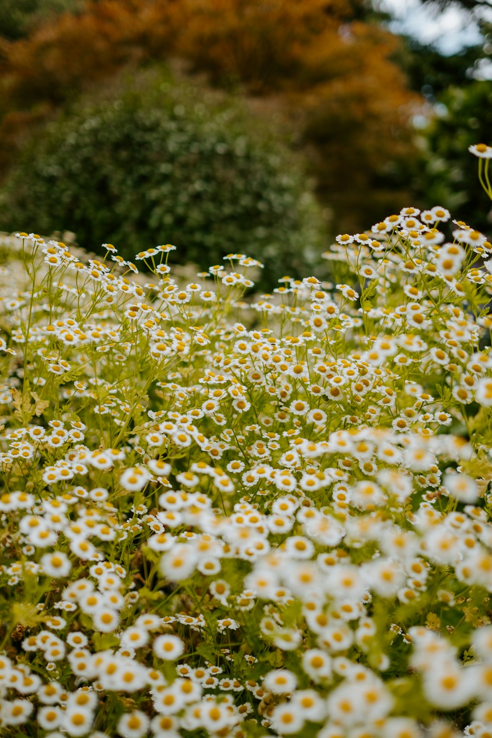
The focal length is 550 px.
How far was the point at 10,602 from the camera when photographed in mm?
1160

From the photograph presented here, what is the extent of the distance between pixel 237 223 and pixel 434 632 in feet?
12.7

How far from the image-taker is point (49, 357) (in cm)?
155

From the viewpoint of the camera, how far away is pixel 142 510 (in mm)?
1331

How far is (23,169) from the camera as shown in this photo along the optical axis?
5133 millimetres

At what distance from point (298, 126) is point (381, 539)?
7.15m

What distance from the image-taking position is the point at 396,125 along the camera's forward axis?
25.8 feet

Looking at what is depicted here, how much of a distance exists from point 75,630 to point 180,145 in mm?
4076

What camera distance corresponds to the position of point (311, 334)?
1612 millimetres

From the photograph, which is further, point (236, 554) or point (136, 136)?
point (136, 136)

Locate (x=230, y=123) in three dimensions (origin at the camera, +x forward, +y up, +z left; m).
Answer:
(4.80, 2.15, 0.14)

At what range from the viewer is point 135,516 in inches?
50.4

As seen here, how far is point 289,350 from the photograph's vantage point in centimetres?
157

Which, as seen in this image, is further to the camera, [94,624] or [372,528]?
[94,624]

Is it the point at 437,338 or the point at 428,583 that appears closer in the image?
the point at 428,583

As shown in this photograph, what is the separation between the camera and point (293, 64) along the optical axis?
7633 millimetres

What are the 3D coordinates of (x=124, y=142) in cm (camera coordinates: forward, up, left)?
(475, 196, 106)

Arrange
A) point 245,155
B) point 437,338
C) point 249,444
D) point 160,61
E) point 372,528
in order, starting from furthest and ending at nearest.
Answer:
point 160,61, point 245,155, point 437,338, point 249,444, point 372,528

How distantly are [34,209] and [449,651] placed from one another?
4953 millimetres

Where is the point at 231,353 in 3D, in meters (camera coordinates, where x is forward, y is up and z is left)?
(1.66, 0.05, 0.04)

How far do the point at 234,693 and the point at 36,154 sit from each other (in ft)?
16.8

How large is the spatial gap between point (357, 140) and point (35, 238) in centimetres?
711

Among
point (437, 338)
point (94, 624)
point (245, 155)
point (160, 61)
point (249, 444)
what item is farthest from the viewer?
point (160, 61)
